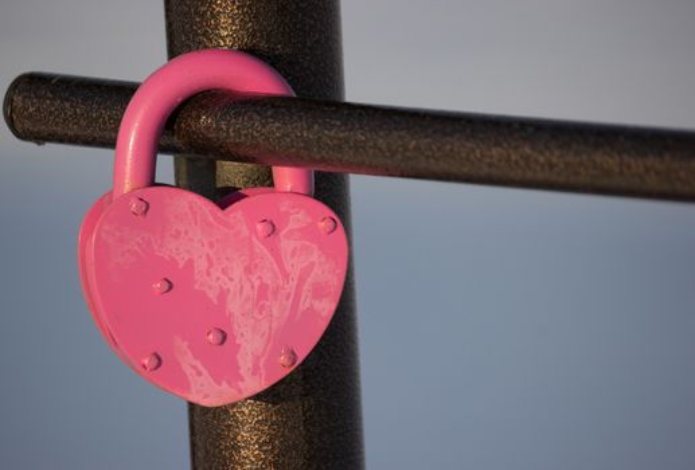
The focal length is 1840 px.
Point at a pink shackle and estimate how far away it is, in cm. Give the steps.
Location: (179, 90)
Edge pixels: (118, 136), (285, 82)
Apparent span = sqrt((285 - 118)^2 + (136 - 82)^2) = 176 px
Actual span ≈ 4.9 cm
Distance from the camera = focal length * actual span / apparent span = 1840 * 4.9 / 176 = 51.2 cm
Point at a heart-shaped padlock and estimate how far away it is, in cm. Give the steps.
Location: (207, 254)
Edge pixels: (175, 61), (231, 402)
Apparent span = sqrt((231 - 175)^2 + (402 - 61)^2) = 346 px
Actual span ≈ 9.7 cm
Distance from the camera = focal length * actual span / apparent span = 1840 * 9.7 / 346 = 51.6 cm
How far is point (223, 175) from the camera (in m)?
0.557
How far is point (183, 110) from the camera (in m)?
0.511
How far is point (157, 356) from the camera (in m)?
0.514
